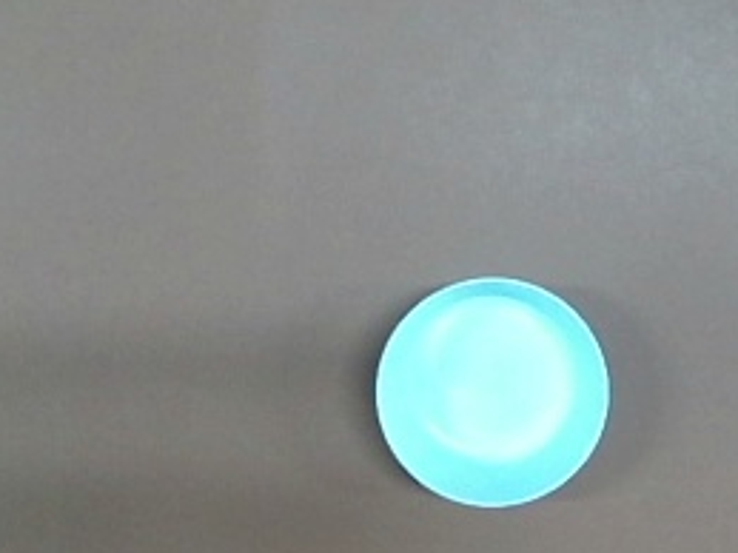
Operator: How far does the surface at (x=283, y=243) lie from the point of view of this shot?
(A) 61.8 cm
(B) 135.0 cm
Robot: (A)
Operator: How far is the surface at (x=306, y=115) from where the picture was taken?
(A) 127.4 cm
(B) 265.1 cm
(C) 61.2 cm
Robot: (C)
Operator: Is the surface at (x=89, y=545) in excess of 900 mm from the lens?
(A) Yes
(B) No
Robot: (B)
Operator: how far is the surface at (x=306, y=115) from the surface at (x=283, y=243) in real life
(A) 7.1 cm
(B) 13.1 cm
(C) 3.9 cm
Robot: (A)
